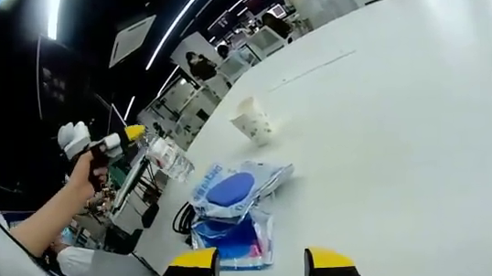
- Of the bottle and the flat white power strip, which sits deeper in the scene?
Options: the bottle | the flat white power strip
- the flat white power strip
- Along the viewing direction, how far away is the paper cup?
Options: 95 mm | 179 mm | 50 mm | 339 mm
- 339 mm
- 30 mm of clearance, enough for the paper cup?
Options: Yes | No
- No
